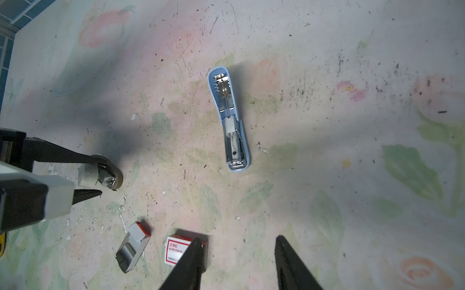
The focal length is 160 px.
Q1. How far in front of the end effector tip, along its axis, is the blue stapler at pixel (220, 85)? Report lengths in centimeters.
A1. 14.6 centimeters

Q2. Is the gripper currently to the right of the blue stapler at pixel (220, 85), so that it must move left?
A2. yep

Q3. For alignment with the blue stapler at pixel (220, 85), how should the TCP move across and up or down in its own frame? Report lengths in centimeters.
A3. left by 1.6 centimeters and up by 6.6 centimeters

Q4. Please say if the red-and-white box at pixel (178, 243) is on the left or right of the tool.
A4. left

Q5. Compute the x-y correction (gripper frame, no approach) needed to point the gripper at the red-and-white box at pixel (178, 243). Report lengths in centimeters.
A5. left by 6.8 centimeters and down by 9.3 centimeters

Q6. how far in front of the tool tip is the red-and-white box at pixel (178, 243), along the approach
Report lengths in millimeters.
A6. 68 millimeters

